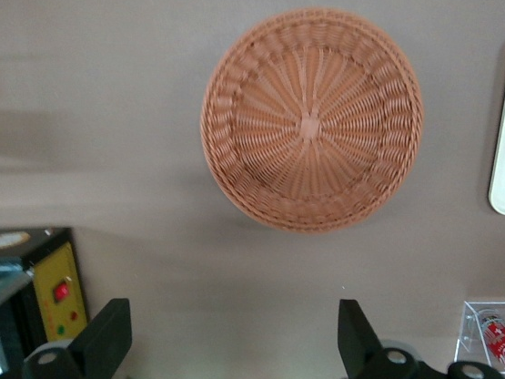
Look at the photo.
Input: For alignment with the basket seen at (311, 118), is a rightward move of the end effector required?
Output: yep
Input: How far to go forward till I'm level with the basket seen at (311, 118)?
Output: about 14.4 in
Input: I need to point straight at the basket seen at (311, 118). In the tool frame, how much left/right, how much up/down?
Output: 3.3 in right / 3.8 in up
